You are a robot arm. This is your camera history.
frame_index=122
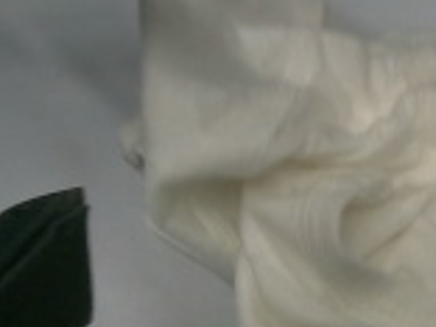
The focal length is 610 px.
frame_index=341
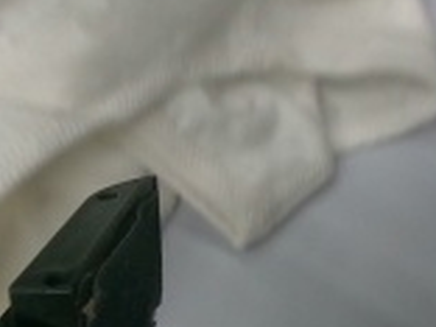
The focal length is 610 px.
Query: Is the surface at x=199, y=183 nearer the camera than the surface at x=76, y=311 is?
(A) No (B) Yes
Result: (A) No
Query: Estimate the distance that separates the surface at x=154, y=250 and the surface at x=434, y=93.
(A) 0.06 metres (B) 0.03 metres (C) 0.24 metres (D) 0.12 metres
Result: (D) 0.12 metres
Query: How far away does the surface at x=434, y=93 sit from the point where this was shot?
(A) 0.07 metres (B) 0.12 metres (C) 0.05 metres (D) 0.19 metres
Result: (D) 0.19 metres
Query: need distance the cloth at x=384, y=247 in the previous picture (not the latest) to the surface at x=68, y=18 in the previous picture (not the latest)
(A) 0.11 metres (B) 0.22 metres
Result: (B) 0.22 metres
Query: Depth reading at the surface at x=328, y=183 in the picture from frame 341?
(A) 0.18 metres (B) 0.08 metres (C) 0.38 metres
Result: (A) 0.18 metres
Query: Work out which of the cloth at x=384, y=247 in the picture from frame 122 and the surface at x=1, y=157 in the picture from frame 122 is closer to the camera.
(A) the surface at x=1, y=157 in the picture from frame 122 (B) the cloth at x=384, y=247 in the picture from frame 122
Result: (B) the cloth at x=384, y=247 in the picture from frame 122
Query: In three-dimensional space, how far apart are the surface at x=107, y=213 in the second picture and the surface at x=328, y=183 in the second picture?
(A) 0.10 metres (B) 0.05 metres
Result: (A) 0.10 metres
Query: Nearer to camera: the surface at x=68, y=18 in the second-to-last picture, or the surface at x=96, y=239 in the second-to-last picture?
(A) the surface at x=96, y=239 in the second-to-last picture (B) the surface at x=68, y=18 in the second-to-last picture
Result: (A) the surface at x=96, y=239 in the second-to-last picture
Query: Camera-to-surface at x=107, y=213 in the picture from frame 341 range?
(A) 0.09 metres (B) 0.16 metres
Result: (A) 0.09 metres
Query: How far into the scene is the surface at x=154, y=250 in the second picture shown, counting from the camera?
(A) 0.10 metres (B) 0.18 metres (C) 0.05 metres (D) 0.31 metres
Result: (A) 0.10 metres
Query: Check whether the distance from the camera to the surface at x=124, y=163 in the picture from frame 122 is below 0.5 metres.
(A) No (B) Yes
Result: (B) Yes
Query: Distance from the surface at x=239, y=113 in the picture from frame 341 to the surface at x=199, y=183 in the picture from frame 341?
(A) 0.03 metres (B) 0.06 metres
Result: (A) 0.03 metres
